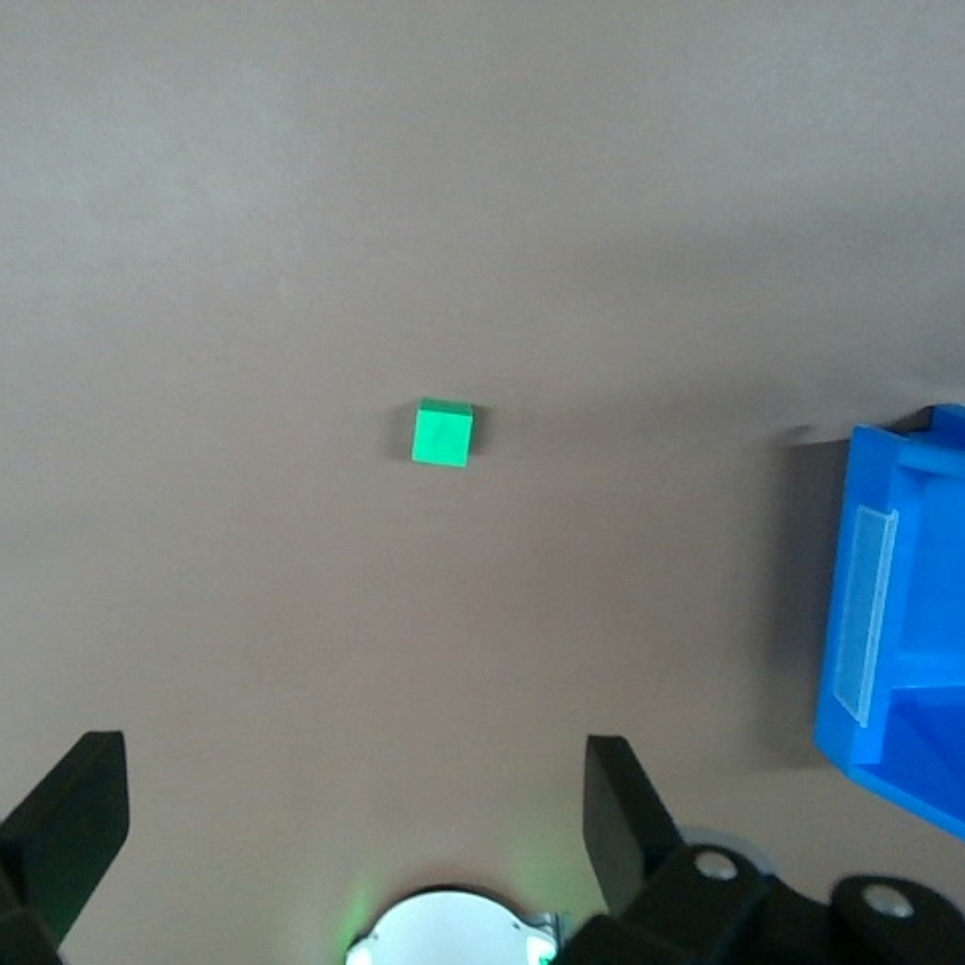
Query: In standard image coordinates, is the x value of the blue bin at (929, 714) greater than half the image width?
Result: yes
Query: What sign is the blue bin at (929, 714)'s horizontal offset from centre if rightward counts as positive, positive or negative?
Result: positive
